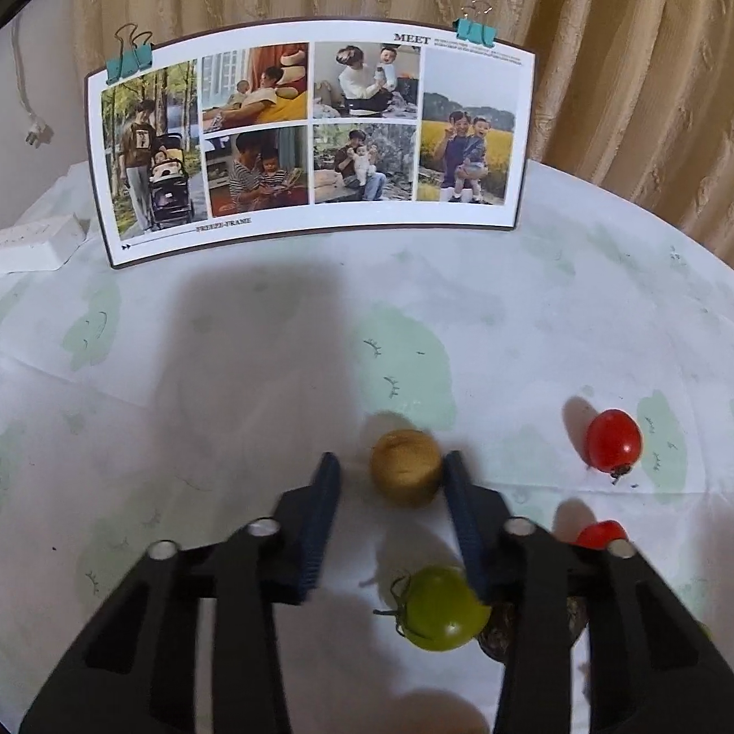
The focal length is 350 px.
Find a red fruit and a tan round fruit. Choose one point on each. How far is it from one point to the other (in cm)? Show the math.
Red fruit: at (613, 434), depth ~ 12.5 cm
Tan round fruit: at (406, 462), depth ~ 11.2 cm
Gap in the image plane ~ 9.0 cm
Depth gap = 12.5 - 11.2 = 1.3 cm
Total distance = sqrt(gap in the image plane**2 + depth gap**2) = sqrt(9.0**2 + 1.3**2) = 9.1 cm
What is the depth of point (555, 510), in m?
0.126
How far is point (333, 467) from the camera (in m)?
0.110
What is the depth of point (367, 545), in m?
0.114
